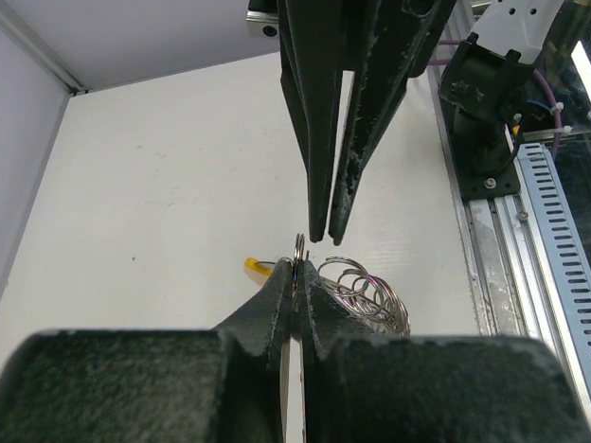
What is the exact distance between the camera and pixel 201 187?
58.7cm

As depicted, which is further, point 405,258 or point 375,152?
point 375,152

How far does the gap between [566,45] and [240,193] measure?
52.9 cm

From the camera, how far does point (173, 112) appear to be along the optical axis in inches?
26.65

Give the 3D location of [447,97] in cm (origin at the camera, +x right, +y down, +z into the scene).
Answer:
(17.5, -14.2, 42.5)

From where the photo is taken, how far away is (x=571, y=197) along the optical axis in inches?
17.45

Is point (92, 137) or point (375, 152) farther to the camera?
point (92, 137)

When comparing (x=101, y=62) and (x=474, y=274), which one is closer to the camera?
(x=474, y=274)

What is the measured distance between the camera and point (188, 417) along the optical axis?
30 millimetres

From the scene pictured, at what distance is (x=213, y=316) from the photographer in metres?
0.490

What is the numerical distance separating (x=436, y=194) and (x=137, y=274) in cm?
43.7

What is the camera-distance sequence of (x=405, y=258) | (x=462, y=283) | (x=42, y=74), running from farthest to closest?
1. (x=42, y=74)
2. (x=405, y=258)
3. (x=462, y=283)

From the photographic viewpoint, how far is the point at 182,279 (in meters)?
0.526

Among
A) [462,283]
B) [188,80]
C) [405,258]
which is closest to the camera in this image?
[462,283]

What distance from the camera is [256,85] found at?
653 mm

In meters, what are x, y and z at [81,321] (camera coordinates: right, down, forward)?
(-0.312, 0.146, 0.539)

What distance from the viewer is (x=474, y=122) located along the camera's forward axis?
445mm

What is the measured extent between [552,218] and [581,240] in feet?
0.124

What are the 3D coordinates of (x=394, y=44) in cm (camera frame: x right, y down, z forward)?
(2.7, -4.9, 10.2)

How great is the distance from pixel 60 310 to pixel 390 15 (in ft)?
2.050

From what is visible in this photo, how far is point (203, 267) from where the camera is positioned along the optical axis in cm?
52.5

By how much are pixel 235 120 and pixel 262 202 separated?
0.173 meters

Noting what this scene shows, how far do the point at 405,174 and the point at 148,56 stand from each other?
0.583m
